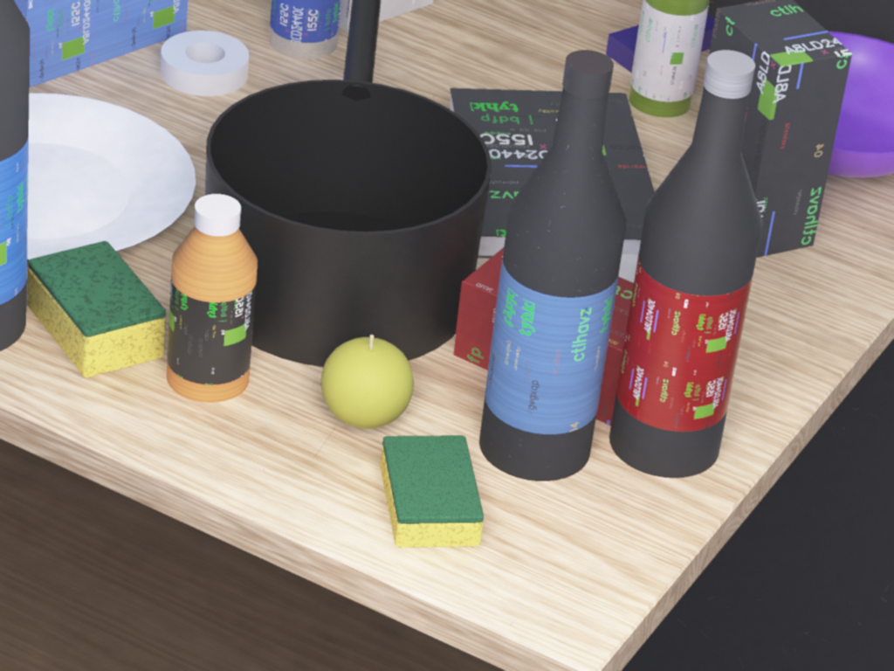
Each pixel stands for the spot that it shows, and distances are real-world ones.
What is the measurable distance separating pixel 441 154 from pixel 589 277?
0.972ft

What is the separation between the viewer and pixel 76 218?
6.993ft

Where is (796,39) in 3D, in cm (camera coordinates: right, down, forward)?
(25.4, -21.4, 211.2)

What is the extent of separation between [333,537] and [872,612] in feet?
3.356

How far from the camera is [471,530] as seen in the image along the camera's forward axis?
1.867 m

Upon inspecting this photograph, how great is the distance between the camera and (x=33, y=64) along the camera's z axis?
2270 mm

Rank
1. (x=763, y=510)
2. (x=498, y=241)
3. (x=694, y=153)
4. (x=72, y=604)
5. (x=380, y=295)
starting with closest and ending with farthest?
1. (x=694, y=153)
2. (x=380, y=295)
3. (x=498, y=241)
4. (x=763, y=510)
5. (x=72, y=604)

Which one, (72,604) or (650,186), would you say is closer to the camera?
(650,186)

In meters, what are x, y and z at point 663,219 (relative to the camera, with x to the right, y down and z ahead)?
(0.138, -0.074, 1.857)

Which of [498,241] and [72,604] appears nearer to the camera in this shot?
[498,241]

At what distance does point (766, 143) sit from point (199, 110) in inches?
17.97

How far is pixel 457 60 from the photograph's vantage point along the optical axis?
2.377 metres

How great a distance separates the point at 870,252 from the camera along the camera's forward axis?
2204 millimetres

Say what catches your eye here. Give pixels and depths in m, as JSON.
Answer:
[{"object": "sponge", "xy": [96, 308], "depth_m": 1.980}, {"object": "bottle", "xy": [691, 291], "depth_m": 1.867}]

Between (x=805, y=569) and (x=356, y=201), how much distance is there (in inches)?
31.81

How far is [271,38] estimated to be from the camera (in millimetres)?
2363

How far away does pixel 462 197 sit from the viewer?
2.104 m

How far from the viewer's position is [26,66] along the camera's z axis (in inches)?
74.57
